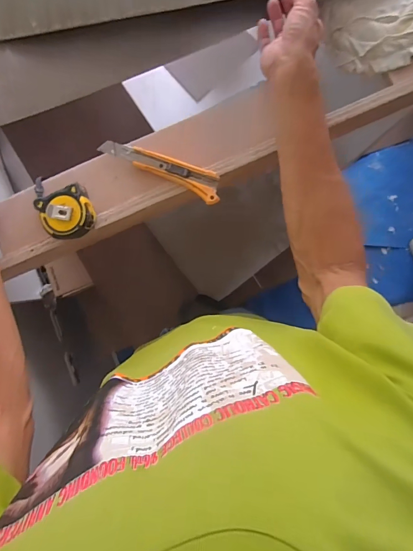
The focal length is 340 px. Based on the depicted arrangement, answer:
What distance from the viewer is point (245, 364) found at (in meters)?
0.307

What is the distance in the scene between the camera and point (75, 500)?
0.215m

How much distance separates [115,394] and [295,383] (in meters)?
0.187

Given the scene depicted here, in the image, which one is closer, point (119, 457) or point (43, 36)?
point (119, 457)

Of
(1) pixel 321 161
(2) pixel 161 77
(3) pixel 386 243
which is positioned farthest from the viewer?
(3) pixel 386 243

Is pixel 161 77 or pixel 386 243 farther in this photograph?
pixel 386 243

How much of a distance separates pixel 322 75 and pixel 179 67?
22.99 inches

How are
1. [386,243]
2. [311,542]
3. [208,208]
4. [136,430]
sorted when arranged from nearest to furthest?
[311,542]
[136,430]
[208,208]
[386,243]

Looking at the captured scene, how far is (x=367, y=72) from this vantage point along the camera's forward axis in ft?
1.522

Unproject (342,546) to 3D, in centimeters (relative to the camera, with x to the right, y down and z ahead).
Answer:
(5.7, 11.3, 15.7)

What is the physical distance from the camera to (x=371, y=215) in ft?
4.737

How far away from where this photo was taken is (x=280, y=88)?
0.377 meters

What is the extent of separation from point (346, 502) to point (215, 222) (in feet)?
2.092

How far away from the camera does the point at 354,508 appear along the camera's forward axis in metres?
0.169

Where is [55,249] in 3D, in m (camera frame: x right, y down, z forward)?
(-0.220, -0.038, 0.492)

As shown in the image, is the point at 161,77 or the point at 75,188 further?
the point at 161,77

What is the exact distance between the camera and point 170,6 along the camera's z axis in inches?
17.97

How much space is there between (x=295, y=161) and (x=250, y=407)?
279 millimetres

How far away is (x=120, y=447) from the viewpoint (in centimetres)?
25.1

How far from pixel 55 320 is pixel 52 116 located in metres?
0.667

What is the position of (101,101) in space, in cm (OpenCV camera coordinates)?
(-25.8, -42.8, 80.7)

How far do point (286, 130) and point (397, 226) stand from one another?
1234mm

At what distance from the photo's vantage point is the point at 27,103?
20.14 inches
